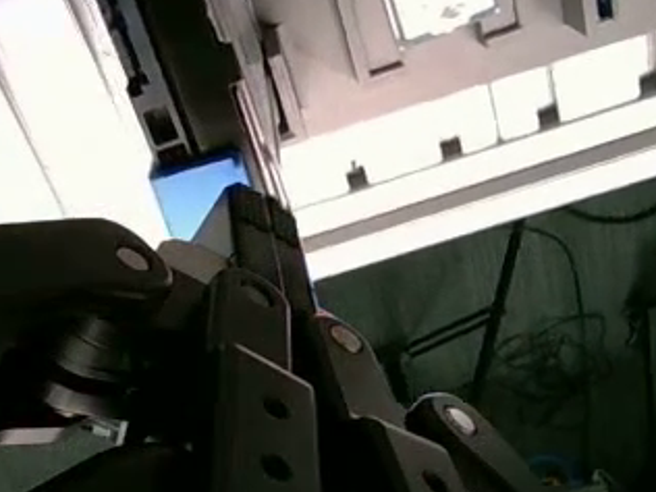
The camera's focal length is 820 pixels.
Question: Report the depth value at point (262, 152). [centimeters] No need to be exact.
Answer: About 19 centimeters.

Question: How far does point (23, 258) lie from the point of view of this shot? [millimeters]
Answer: About 97 millimeters.

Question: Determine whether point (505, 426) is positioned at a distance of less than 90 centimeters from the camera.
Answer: No.

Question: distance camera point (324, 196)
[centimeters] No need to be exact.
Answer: About 36 centimeters.

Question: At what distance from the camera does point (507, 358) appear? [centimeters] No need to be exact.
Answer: About 145 centimeters.

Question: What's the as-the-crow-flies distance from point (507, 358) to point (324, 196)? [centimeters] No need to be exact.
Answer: About 115 centimeters.

